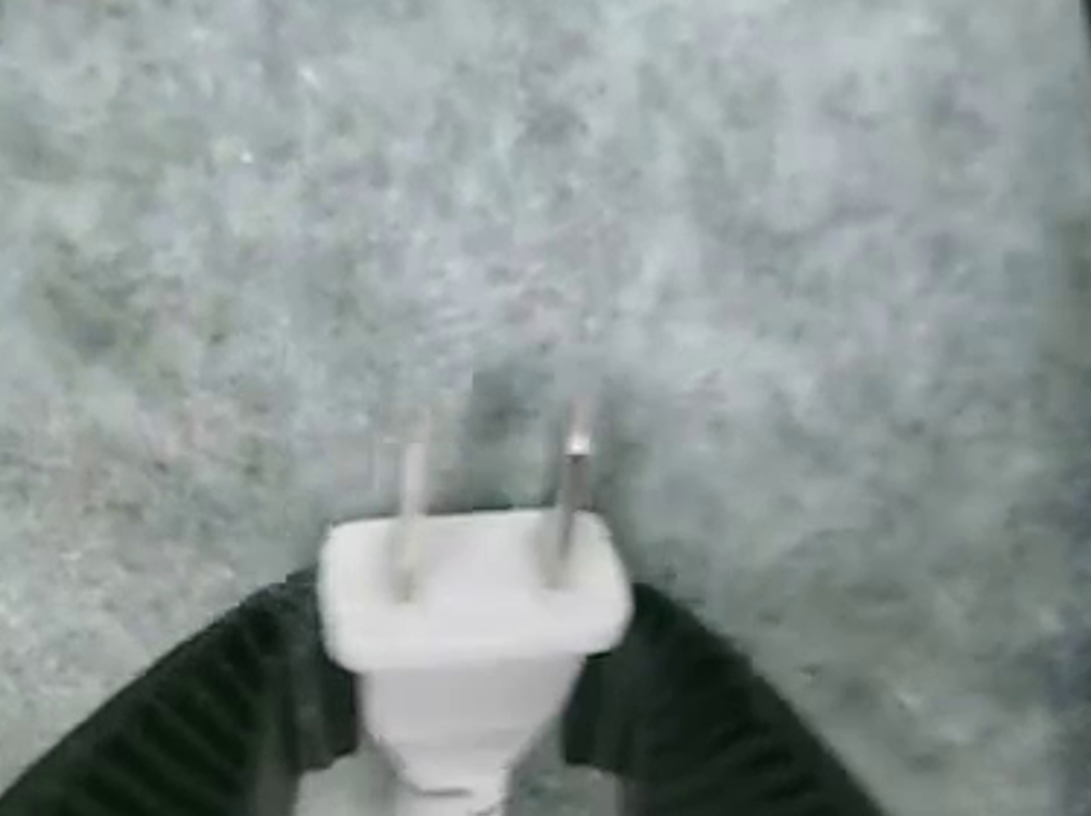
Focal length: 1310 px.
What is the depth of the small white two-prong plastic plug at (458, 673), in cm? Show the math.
True size: about 2.3 cm
Edge pixels: (319, 595), (547, 724)
Size in the image = sqrt((547 - 319)^2 + (724 - 595)^2) = 262 px
Depth = focal length * true size / size in the image = 1310 * 2.3 / 262 = 11.5 cm
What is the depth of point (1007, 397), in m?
0.113
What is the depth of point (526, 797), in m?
0.131
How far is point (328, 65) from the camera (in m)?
0.100
